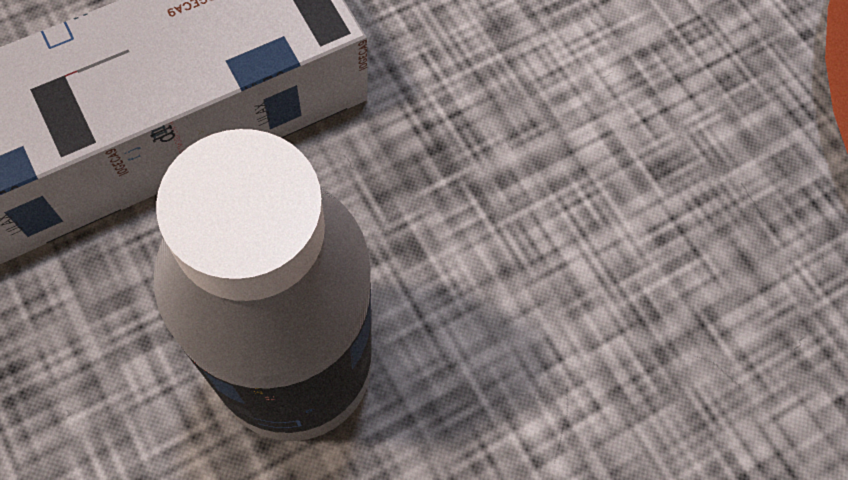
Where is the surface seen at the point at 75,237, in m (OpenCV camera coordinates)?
(-0.112, -0.001, 0.294)

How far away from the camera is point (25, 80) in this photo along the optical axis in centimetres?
27.0

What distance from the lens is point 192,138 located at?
0.282 meters

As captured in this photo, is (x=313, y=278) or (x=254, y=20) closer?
(x=313, y=278)

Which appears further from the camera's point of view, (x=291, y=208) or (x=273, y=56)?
(x=273, y=56)

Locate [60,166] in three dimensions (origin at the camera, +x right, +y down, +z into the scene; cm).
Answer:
(-10.4, -2.1, 26.0)

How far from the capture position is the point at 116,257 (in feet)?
0.960

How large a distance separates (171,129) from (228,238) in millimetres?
119

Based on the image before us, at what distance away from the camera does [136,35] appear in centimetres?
27.7

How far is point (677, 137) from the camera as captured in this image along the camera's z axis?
319 mm

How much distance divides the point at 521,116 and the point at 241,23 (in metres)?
0.101

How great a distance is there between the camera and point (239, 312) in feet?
0.589

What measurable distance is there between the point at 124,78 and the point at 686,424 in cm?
20.1

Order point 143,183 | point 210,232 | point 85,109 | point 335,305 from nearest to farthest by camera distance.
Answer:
1. point 210,232
2. point 335,305
3. point 85,109
4. point 143,183

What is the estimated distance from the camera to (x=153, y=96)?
270 mm

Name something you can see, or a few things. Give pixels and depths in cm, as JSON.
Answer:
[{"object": "bottle", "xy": [265, 283], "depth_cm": 16.7}]

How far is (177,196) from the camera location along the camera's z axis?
6.59 inches

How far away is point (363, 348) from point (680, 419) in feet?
0.365
